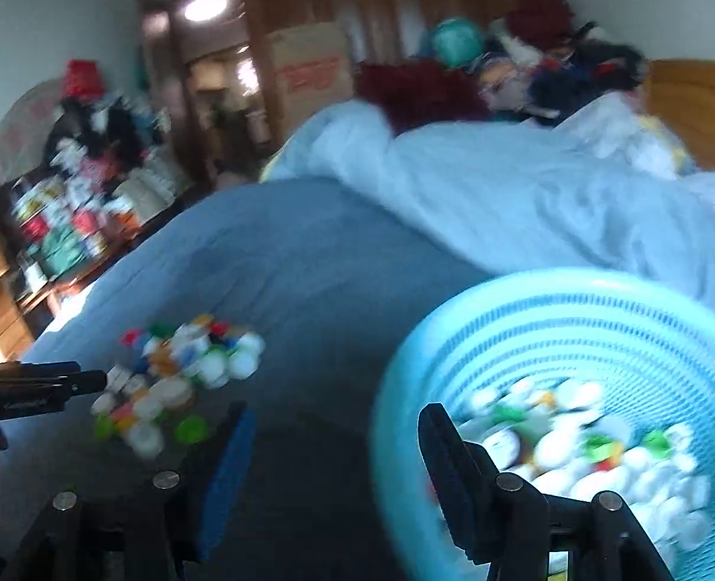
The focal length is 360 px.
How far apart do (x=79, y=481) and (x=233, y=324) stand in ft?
1.023

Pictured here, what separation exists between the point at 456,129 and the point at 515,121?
0.531m

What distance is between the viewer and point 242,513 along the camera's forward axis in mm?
241

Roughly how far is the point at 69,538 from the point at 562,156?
3.851 ft

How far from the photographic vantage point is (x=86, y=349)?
482mm

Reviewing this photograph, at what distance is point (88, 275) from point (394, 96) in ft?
5.080

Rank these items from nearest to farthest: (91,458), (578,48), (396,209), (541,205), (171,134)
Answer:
1. (91,458)
2. (541,205)
3. (396,209)
4. (578,48)
5. (171,134)

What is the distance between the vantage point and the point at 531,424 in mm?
269

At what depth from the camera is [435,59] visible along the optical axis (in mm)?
1579

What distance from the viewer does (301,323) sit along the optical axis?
1.610 feet

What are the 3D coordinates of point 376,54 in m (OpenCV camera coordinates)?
(0.132, -1.402, 1.821)

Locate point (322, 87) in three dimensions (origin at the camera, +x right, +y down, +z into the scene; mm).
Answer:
(-155, -1014, 1606)

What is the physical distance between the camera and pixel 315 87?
160.5cm

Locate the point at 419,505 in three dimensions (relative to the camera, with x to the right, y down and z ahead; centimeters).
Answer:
(3.3, 10.7, 15.8)

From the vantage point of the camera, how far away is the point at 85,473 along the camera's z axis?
0.863 ft

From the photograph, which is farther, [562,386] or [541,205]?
[541,205]

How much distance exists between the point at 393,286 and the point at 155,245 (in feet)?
2.380

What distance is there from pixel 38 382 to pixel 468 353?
0.345 metres

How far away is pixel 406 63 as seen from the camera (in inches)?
66.72

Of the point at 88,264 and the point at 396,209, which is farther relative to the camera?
the point at 88,264

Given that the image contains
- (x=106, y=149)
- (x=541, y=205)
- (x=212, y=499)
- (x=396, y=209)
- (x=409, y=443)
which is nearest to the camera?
(x=212, y=499)

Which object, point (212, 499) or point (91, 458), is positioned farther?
point (91, 458)

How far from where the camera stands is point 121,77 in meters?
1.749
